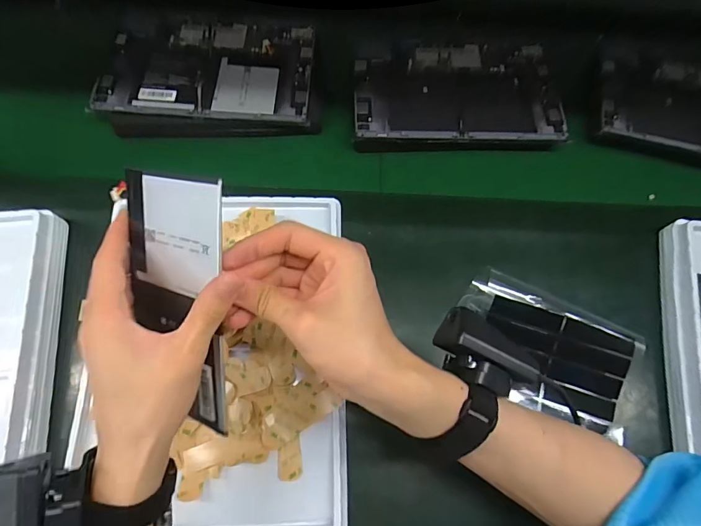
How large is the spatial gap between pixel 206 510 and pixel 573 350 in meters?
0.372

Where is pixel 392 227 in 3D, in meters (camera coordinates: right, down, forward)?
(0.047, -0.040, 0.463)

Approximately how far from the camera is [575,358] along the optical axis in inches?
16.04

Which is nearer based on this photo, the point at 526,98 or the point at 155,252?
the point at 155,252

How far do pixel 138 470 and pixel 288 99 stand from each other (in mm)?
419

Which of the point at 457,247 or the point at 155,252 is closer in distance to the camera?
the point at 155,252

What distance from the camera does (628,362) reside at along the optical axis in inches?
15.89

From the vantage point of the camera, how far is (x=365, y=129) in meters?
0.487

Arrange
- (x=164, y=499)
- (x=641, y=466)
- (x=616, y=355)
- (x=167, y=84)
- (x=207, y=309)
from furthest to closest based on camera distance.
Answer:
(x=167, y=84) → (x=616, y=355) → (x=641, y=466) → (x=164, y=499) → (x=207, y=309)

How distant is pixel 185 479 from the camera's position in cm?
35.9

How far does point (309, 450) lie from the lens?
37.2cm

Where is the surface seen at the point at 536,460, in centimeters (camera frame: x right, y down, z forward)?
(12.6, 13.4, 27.9)

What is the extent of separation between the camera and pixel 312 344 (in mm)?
239

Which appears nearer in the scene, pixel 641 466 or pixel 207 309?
pixel 207 309

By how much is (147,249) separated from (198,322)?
3.14 inches

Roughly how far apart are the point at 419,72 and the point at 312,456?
0.468 meters

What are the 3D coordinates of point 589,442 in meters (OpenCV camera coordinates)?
(0.171, 0.129, 0.296)

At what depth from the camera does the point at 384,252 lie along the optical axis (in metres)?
0.447

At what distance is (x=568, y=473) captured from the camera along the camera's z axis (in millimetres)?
281

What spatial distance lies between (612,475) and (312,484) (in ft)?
0.770

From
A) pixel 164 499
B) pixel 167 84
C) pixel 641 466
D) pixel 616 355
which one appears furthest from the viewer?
pixel 167 84

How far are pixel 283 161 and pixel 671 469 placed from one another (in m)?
0.459

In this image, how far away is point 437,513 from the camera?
0.368 metres
